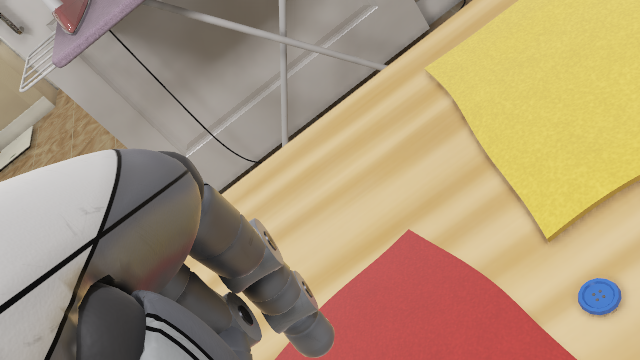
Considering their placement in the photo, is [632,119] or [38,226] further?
[632,119]

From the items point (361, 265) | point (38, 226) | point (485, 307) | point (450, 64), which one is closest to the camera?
point (38, 226)

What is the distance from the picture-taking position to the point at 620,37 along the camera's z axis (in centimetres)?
46.6

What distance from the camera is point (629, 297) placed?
34.3cm

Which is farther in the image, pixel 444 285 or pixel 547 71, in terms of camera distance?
pixel 547 71

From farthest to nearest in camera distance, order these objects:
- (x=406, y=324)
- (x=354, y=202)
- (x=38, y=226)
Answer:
(x=354, y=202) → (x=406, y=324) → (x=38, y=226)

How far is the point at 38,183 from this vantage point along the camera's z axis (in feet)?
0.308

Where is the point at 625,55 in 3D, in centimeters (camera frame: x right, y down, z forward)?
(22.7, -9.3, 45.2)

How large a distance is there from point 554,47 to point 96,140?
3290 mm

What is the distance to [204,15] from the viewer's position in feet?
5.523

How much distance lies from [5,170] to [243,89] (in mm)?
2571

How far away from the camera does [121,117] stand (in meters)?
2.093

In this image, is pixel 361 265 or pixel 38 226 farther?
pixel 361 265

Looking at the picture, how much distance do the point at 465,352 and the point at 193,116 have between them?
181.0cm

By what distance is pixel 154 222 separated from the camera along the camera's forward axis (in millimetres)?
106

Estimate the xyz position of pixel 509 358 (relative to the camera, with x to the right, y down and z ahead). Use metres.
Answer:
(0.112, 0.105, 0.359)

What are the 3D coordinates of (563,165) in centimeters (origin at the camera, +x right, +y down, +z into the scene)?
(16.8, -1.0, 41.9)

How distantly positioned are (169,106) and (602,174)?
1.886m

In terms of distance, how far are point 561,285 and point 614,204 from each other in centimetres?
6.4

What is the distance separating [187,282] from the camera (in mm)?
163

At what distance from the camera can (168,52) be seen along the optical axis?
2025mm

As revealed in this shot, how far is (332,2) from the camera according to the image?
6.910 feet

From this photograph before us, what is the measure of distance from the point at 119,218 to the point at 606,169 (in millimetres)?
372
